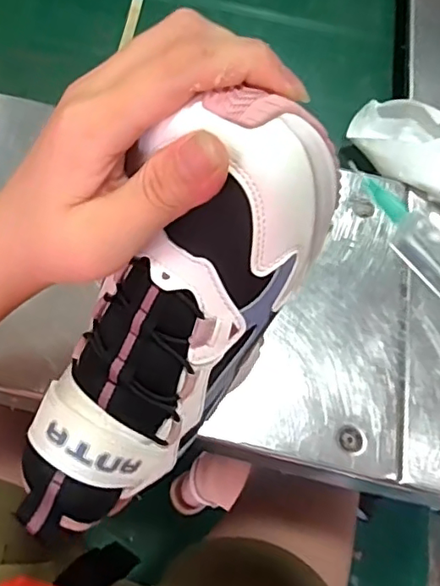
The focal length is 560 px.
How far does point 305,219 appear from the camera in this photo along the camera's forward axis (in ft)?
0.68

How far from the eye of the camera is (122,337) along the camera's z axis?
23.3cm

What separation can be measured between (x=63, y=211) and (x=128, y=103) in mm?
46

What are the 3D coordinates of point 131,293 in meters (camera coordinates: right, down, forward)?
(-0.037, -0.001, 0.230)

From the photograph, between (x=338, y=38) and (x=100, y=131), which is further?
(x=338, y=38)

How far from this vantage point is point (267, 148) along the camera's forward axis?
0.594 feet

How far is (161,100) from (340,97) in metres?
0.41

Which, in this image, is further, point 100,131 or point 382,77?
point 382,77

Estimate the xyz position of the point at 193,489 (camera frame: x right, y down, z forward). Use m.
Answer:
(-0.051, 0.327, 1.008)

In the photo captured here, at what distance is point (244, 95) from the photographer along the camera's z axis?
0.18m

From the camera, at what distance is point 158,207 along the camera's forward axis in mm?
188

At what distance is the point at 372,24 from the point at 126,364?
1.702 feet

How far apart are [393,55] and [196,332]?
47.5 centimetres

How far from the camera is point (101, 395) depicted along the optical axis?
23.6 cm

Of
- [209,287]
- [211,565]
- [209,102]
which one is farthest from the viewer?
[211,565]

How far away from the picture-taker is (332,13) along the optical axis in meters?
0.59

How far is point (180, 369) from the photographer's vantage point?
9.36 inches

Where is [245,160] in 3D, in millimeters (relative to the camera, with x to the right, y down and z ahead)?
(8, -43, 180)

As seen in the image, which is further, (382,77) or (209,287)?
(382,77)

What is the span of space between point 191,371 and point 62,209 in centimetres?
8.7

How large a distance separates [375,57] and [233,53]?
45.7 centimetres

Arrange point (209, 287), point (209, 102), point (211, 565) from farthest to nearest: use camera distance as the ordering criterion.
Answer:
1. point (211, 565)
2. point (209, 287)
3. point (209, 102)

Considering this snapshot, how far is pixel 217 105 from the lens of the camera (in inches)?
7.04
